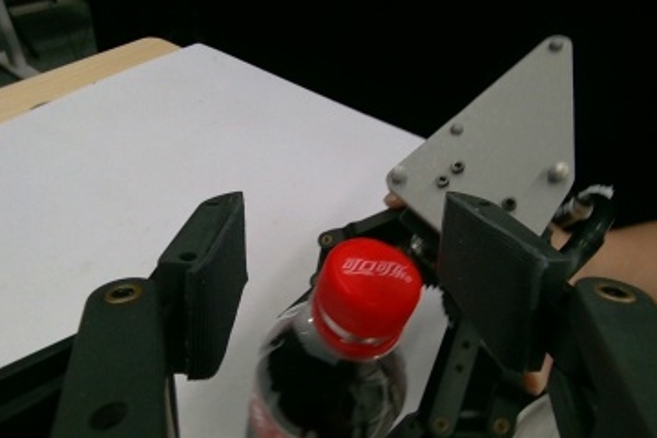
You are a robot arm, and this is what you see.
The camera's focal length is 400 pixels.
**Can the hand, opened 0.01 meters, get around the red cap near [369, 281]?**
Nope

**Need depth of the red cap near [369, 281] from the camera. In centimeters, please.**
11.9 centimeters

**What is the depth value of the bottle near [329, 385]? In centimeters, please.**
13.4 centimeters

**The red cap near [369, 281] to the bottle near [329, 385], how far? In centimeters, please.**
4.2 centimeters

